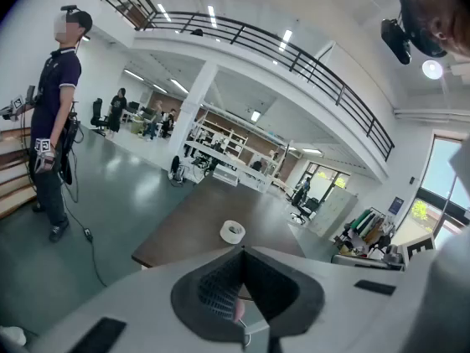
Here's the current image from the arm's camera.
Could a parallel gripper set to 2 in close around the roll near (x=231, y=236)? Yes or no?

no

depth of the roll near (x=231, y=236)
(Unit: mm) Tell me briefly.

The roll near (x=231, y=236) has a depth from the camera of 544 mm.

